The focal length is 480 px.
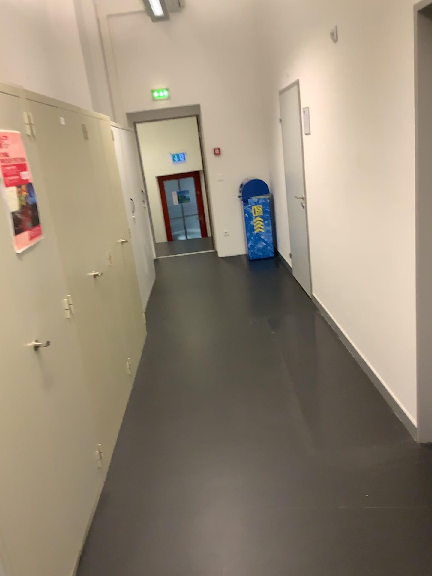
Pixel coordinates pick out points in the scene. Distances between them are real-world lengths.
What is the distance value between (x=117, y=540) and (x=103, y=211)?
2090 millimetres

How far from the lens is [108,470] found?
2500mm

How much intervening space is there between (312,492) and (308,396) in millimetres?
863

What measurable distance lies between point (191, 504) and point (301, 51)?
10.8 ft

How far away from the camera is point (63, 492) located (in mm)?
1909

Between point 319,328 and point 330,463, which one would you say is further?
point 319,328

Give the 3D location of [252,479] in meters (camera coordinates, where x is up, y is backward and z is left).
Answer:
(-0.95, -2.31, -0.18)

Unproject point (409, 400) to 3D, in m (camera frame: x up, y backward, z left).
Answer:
(-0.59, -2.40, -0.97)

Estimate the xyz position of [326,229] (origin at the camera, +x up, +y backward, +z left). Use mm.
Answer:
(409, -3752, -872)

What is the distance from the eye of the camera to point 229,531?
2023 millimetres

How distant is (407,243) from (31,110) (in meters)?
1.76

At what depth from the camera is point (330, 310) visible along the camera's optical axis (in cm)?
389

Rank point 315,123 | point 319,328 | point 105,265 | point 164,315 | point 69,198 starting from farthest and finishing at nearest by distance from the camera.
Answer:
point 164,315 → point 319,328 → point 315,123 → point 105,265 → point 69,198

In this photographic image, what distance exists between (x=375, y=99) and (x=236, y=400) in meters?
1.91

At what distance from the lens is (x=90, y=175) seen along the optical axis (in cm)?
301

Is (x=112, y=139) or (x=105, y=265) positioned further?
(x=112, y=139)

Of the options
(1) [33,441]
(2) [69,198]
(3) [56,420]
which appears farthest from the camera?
(2) [69,198]

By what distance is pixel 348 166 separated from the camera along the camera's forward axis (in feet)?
9.65

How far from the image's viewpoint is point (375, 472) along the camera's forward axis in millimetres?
2258

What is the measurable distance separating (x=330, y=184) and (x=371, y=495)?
2108 millimetres

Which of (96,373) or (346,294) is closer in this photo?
(96,373)

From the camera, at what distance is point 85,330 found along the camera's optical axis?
2520mm

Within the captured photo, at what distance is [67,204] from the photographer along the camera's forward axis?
247 cm
